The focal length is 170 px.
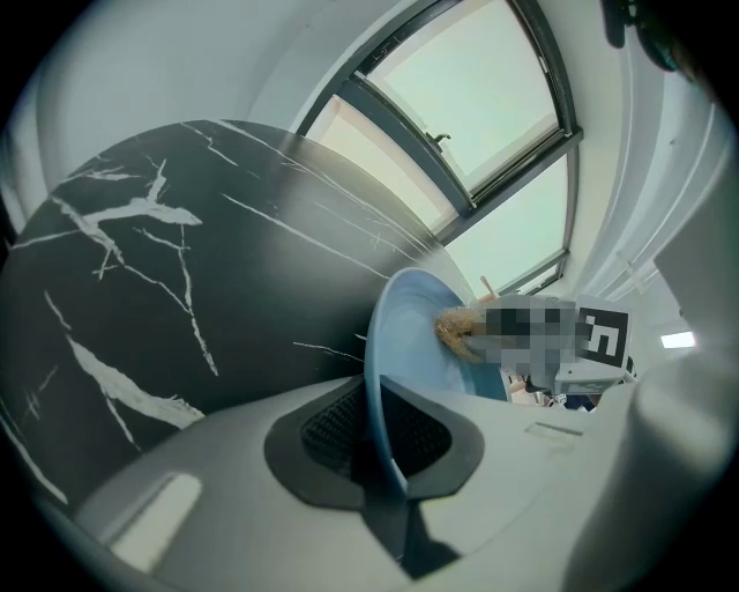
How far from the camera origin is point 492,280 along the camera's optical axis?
165.1cm

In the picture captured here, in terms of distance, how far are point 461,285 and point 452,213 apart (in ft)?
2.155

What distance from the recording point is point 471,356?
0.604 ft

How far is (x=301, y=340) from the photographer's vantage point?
100 millimetres

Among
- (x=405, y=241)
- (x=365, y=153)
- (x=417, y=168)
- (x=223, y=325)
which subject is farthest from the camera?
(x=417, y=168)

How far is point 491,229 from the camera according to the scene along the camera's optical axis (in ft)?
3.347

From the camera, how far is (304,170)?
0.214 metres

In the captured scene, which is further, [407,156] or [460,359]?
[407,156]

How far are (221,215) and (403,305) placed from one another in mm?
169

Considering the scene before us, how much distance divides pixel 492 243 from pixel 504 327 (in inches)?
52.61

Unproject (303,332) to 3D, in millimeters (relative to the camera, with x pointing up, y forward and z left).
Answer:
(-24, 103, 40)

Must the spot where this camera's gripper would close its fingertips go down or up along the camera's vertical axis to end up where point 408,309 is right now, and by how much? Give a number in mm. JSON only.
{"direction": "up", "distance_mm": 38}

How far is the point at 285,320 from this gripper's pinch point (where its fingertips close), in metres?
0.069

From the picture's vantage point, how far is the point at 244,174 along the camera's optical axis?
0.133 metres

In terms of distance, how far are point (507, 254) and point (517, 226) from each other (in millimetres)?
354

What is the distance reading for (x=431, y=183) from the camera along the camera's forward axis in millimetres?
748

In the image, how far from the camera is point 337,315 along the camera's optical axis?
0.129m

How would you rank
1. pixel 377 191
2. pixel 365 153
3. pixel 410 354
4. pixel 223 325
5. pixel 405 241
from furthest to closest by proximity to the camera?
pixel 365 153 > pixel 377 191 > pixel 405 241 > pixel 410 354 > pixel 223 325

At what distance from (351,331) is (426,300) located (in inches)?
4.13

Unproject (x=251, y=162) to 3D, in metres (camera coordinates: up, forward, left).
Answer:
(0.148, 0.147, 0.132)

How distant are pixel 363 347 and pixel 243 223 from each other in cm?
13.1

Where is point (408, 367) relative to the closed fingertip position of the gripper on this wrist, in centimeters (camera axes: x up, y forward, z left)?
(-1.0, 3.1, -2.6)

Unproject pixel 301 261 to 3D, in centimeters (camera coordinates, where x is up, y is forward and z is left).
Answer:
(2.5, 13.1, 5.2)

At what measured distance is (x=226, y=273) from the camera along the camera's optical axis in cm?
8.7

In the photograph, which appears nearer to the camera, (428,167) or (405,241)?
(405,241)

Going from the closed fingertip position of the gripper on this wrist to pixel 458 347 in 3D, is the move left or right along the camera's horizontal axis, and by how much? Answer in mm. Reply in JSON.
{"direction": "right", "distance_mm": 96}

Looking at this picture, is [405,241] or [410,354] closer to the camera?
[410,354]
